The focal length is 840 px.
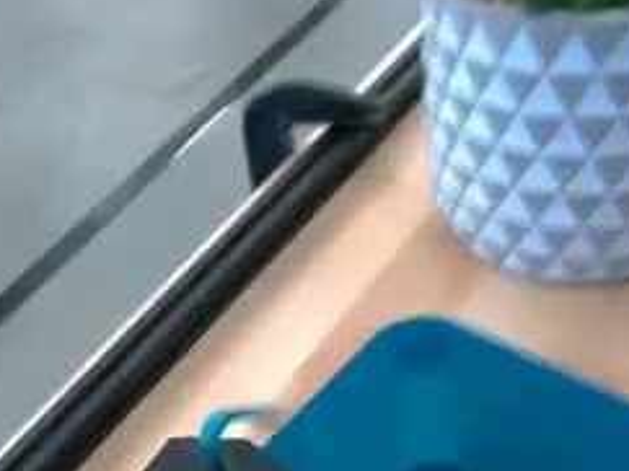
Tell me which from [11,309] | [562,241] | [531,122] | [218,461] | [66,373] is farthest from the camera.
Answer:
[11,309]

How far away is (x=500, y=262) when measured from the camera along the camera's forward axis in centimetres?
39.7

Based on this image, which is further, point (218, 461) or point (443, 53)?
point (443, 53)

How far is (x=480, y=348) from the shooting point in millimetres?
293

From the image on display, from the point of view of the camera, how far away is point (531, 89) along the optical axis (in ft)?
1.097

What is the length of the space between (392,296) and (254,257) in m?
0.071

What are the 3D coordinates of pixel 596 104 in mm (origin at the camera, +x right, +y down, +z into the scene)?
(97, -45, 330)

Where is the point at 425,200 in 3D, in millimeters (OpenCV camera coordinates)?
(53, -16, 449)

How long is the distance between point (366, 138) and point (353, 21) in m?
2.118

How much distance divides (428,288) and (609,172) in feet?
0.304

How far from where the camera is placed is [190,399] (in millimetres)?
368

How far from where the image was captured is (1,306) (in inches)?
70.38

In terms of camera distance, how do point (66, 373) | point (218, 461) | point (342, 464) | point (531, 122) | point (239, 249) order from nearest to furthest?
point (218, 461) < point (342, 464) < point (531, 122) < point (239, 249) < point (66, 373)

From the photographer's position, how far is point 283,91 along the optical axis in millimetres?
482

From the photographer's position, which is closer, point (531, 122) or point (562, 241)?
point (531, 122)

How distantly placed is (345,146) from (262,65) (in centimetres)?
199.8

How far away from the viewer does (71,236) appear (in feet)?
6.371

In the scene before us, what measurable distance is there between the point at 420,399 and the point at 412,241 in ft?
0.411

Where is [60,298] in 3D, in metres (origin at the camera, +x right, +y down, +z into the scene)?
(-0.555, 0.136, 1.781)

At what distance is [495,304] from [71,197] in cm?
181.6

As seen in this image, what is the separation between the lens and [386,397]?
306 mm

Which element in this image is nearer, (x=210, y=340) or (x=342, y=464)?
(x=342, y=464)

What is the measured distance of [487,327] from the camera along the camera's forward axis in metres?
0.380
